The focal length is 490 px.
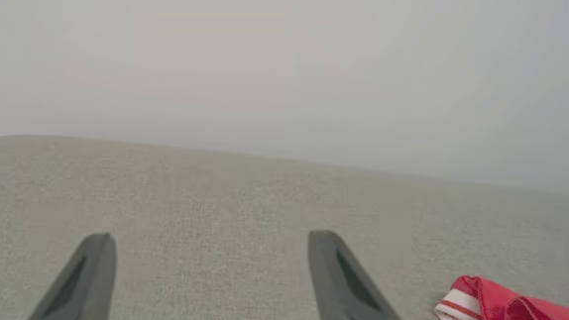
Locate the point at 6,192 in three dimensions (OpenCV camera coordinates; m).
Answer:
(-0.235, 0.028, 0.384)

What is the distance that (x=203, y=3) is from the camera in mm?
608

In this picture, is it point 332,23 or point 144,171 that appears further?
point 332,23

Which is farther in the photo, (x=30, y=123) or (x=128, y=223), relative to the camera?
(x=30, y=123)

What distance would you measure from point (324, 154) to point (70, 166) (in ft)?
1.255

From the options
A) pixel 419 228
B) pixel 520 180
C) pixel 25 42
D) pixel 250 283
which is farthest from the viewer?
pixel 520 180

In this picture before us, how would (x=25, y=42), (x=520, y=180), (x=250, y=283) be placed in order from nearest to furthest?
(x=250, y=283) < (x=25, y=42) < (x=520, y=180)

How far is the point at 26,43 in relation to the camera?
0.611m

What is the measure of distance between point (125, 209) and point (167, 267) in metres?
0.080

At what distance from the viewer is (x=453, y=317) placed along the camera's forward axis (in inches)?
12.85

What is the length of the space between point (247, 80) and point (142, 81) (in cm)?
14.4

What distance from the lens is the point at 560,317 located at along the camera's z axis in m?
0.276

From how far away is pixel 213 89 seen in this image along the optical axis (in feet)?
2.176

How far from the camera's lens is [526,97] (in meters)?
0.708

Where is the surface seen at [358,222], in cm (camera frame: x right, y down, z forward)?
(5.9, 5.2, 41.1)

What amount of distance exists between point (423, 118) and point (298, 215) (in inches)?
14.37

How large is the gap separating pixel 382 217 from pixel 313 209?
0.191 feet

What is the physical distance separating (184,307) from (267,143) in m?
0.425

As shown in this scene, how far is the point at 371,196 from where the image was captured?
1.496 feet

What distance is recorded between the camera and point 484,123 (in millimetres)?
721

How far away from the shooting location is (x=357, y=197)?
17.67 inches

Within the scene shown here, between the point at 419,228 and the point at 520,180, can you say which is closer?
the point at 419,228

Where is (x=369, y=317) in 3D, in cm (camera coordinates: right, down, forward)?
(1.3, 2.6, 8.1)
